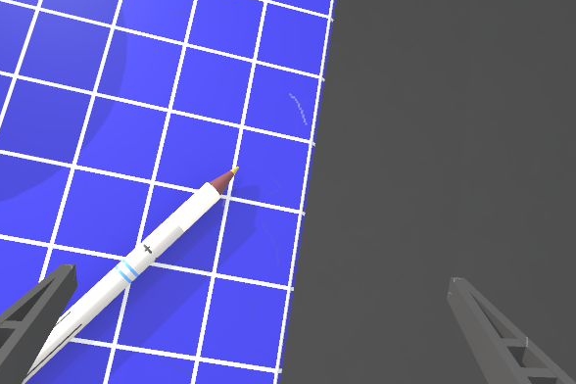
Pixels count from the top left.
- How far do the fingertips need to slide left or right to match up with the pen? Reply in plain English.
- 42 millimeters left to line up with the pen.
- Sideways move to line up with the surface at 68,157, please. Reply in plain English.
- It's 67 millimeters left.
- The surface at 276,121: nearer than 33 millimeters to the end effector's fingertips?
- no
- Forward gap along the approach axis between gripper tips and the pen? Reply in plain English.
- About 25 millimeters along the axis.
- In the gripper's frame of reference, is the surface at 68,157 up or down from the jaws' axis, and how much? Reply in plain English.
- Approximately 17 millimeters up.
